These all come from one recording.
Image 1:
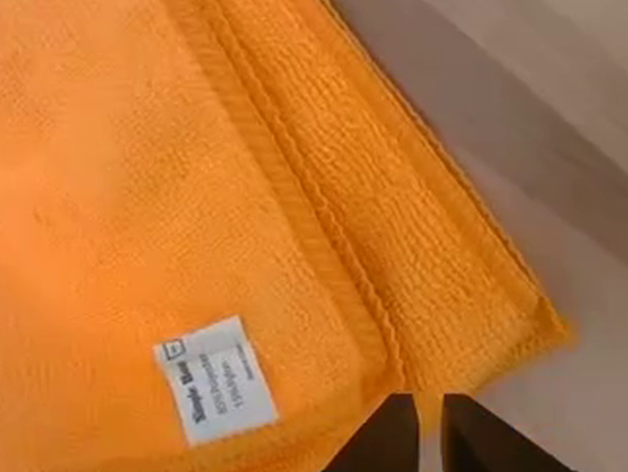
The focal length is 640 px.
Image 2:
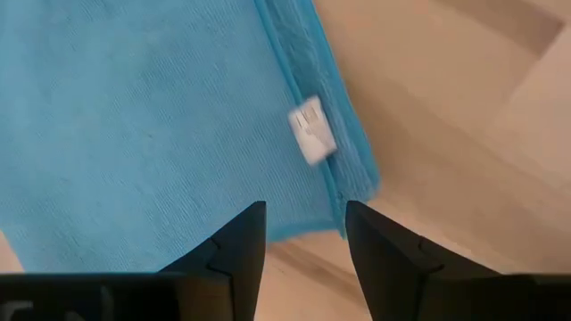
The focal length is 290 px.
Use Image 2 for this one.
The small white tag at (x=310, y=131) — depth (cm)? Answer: about 13.5 cm
